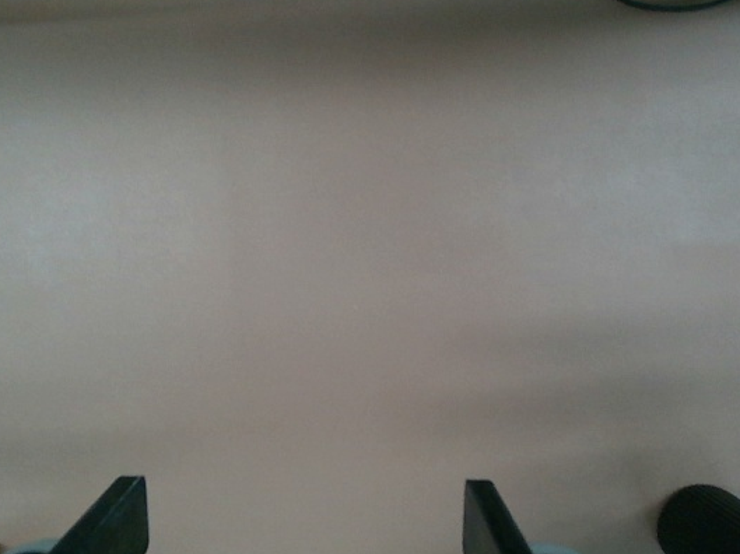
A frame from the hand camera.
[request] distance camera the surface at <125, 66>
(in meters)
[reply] The surface at <125, 66> sits about 0.536 meters away.
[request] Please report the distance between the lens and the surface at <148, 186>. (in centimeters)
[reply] The surface at <148, 186> sits about 54.1 centimeters away.
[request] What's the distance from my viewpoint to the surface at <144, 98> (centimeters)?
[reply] The surface at <144, 98> sits about 53.8 centimeters away.
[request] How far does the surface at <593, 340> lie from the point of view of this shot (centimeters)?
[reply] That's 57.3 centimeters.
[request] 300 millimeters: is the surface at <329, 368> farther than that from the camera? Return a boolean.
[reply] True
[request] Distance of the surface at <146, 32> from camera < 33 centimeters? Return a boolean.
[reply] False
